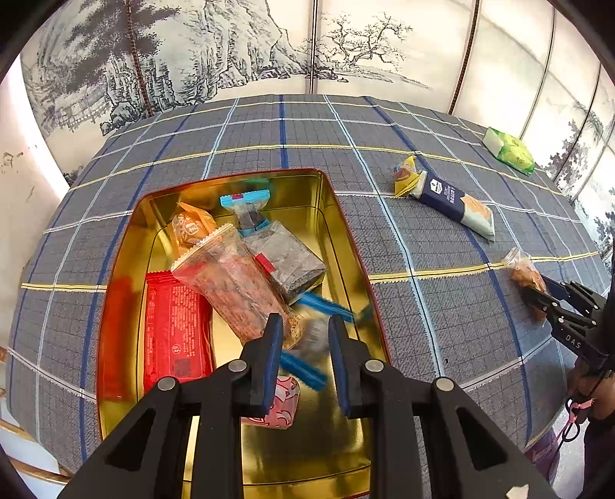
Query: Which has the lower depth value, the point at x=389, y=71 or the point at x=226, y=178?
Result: the point at x=226, y=178
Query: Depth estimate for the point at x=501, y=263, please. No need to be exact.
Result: about 211 millimetres
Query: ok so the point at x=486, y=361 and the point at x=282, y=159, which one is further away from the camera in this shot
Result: the point at x=282, y=159
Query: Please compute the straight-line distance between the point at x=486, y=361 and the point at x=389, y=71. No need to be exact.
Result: about 753 millimetres
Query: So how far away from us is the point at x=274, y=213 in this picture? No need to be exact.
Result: about 226 millimetres
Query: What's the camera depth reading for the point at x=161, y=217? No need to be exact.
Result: about 197 millimetres
